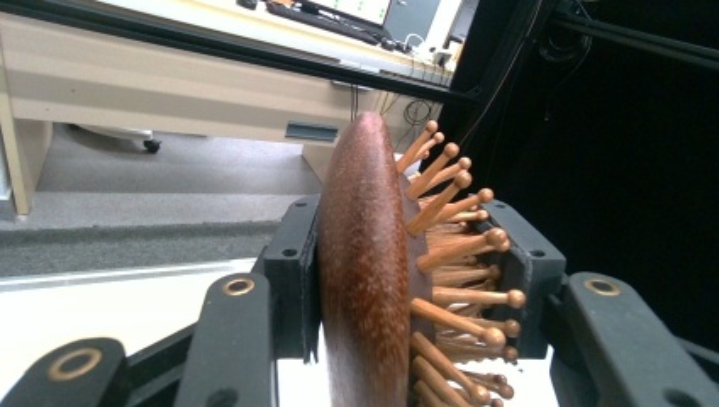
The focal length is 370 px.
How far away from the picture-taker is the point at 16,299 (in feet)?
0.990

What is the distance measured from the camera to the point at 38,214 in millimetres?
1170

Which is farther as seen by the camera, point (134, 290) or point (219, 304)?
point (134, 290)

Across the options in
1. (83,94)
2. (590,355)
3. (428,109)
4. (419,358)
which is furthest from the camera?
(428,109)

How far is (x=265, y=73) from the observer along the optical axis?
123.1 centimetres

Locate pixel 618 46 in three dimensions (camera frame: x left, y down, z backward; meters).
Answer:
(-0.758, -0.462, -1.074)

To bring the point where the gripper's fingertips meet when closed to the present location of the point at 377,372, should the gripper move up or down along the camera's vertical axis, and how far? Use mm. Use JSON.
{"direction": "down", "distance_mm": 24}

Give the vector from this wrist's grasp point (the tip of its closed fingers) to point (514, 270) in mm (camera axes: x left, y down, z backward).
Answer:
(-27, 8, 27)

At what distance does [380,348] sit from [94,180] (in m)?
1.668

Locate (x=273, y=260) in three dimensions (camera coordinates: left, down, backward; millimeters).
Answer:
(19, 12, -81)

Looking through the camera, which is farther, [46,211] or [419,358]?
[46,211]

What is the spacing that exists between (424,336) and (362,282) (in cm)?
2.7

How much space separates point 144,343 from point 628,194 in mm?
1252

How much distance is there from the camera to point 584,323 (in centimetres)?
6.6

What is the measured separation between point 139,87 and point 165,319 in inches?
40.77

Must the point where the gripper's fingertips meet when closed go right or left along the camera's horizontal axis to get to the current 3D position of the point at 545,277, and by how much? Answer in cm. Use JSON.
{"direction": "right", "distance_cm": 3.2}

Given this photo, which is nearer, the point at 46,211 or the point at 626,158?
the point at 626,158

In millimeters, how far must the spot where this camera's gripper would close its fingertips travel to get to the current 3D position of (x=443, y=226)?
17

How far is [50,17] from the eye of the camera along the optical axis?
680 mm

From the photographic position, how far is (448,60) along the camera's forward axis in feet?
5.060

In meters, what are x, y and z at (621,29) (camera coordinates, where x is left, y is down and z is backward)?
(-0.716, -0.478, -1.002)

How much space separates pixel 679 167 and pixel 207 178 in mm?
1658

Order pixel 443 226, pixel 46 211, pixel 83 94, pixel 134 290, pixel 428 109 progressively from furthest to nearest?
pixel 428 109 > pixel 46 211 > pixel 83 94 > pixel 134 290 > pixel 443 226

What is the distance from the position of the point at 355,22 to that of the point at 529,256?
165.3 cm

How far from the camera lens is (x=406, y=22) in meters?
4.132

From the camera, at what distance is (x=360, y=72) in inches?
40.12

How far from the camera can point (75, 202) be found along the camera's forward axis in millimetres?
1261
